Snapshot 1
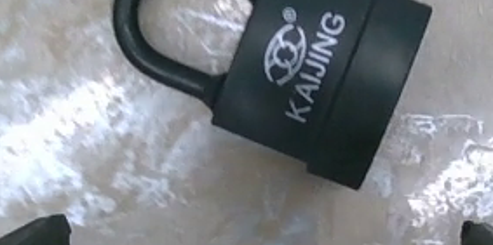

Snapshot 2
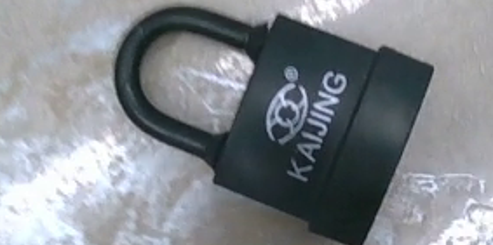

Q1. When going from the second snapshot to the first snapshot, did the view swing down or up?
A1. down

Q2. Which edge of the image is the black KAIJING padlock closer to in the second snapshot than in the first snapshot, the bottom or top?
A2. bottom

